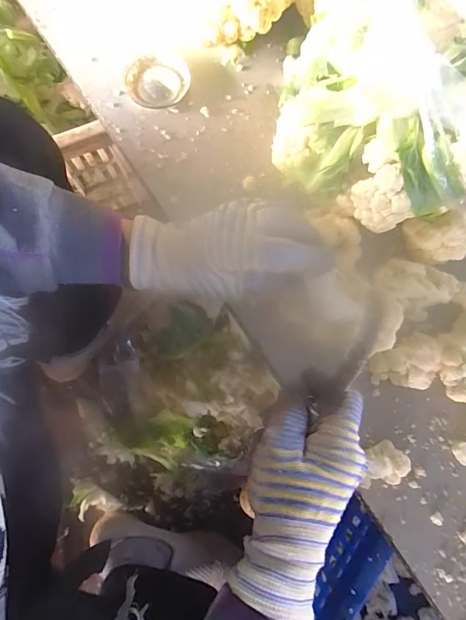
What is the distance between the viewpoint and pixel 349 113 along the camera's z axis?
275mm

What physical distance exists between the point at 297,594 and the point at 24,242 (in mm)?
270

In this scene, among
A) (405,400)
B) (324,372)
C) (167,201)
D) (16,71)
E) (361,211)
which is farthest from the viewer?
(16,71)

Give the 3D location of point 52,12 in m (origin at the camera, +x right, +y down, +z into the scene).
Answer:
(-0.203, -0.334, 0.422)

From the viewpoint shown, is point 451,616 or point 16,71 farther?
point 16,71

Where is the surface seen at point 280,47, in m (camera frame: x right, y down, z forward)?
(0.052, -0.286, 0.410)

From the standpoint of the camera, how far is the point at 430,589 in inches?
11.73

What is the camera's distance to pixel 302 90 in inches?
11.54

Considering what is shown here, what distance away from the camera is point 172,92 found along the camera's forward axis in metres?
0.39

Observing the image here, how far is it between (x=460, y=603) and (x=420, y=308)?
0.23m

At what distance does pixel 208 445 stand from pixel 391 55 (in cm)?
52.2

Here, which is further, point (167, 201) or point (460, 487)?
point (167, 201)

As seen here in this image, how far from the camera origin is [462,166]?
251mm

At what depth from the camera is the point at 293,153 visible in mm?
298

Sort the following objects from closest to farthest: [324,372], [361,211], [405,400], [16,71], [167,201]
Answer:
[324,372] → [361,211] → [405,400] → [167,201] → [16,71]

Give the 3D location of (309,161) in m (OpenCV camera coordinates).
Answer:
(0.060, -0.117, 0.296)

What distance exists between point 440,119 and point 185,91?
25.1cm

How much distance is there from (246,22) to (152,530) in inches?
25.26

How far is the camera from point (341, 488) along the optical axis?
0.22 m

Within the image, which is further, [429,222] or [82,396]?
[82,396]

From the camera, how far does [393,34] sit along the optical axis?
26.5 centimetres

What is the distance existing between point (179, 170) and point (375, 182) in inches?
7.75

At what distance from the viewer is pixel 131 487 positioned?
611 mm
